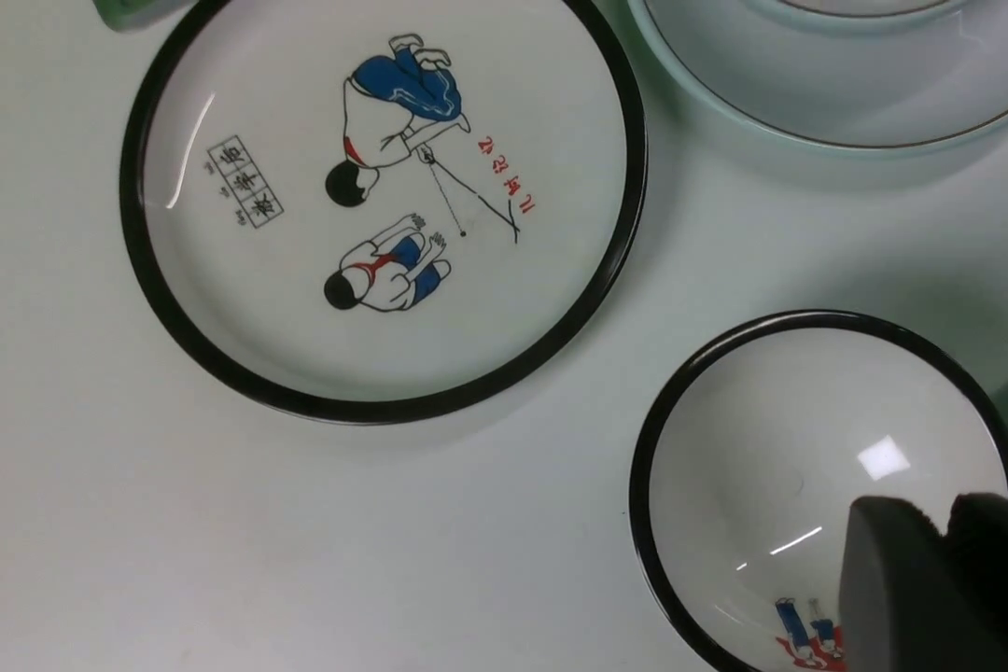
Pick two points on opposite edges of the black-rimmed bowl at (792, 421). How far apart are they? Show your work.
True span ≈ 11.1 cm
Edge pixels: (669, 619), (937, 348)
Span in pixels = sqrt((937 - 669)^2 + (619 - 348)^2) = 381 px
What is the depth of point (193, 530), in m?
0.302
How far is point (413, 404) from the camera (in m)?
0.284
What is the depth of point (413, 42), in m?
0.321
